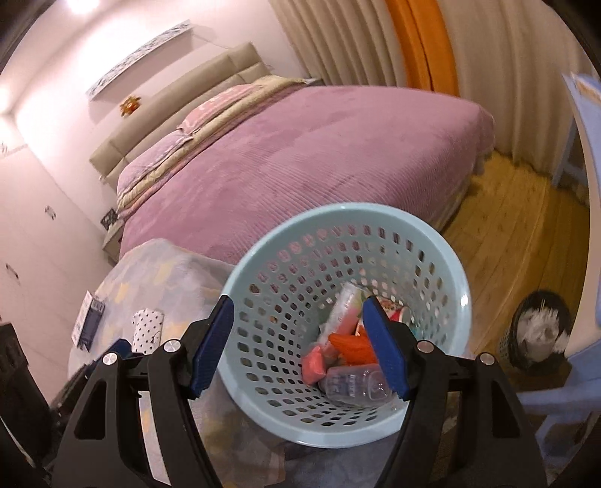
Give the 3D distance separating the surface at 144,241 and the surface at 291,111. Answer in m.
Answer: 1.04 m
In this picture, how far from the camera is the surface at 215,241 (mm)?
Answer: 655 mm
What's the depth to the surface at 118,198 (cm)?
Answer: 127 cm
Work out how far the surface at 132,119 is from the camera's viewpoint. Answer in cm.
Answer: 141 cm
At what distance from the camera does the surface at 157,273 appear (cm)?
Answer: 33 cm
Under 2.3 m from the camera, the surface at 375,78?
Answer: Yes
